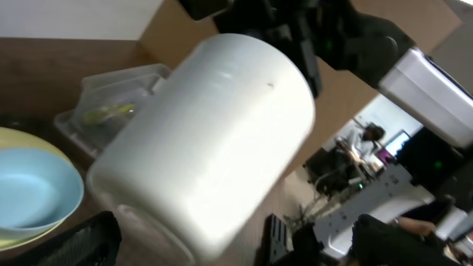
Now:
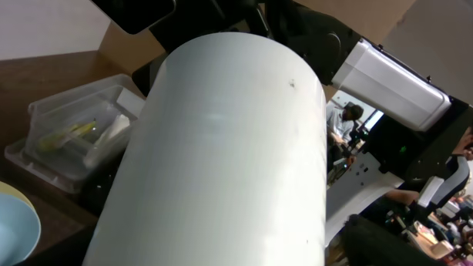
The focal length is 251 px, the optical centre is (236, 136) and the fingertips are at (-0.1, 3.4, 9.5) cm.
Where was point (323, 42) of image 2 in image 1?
[380, 45]
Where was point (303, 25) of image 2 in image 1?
[361, 29]
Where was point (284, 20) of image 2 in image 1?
[342, 23]
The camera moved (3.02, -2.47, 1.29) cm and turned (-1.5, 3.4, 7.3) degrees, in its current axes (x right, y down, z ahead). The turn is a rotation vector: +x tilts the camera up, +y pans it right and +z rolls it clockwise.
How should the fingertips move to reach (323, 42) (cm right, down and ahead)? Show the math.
In image 1: (380, 45)
Lens distortion: small
Corrected for the turn = (380, 45) rotated by (1.5, -3.4, -7.3) degrees = (350, 24)
Shift in x = 350 - 323 = 27 px
Pixels from centre = 350 - 236 = 114 px
Depth = (focal length * move right - pixels from centre * move ahead) / shift = (251 * 3.02 - 114 * 1.29) / 27 = (758.02 - 147.06) / 27 = 610.96 / 27 = 22.6 cm
Right of the camera ≈ 8.0 cm
Down from the camera ≈ -8.6 cm
Offset = (right, down, depth) - fingertips = (8.0, -8.6, 22.6) - (-0.1, 3.4, 9.5) = (8.1, -12.0, 13.1) cm
Is that point where the fingertips would close? no
